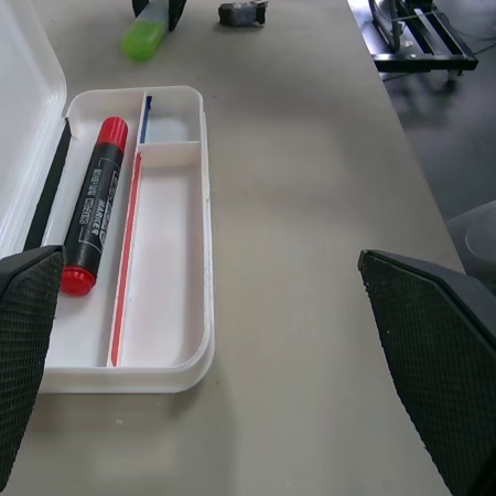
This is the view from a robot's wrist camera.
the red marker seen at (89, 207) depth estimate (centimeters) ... 18
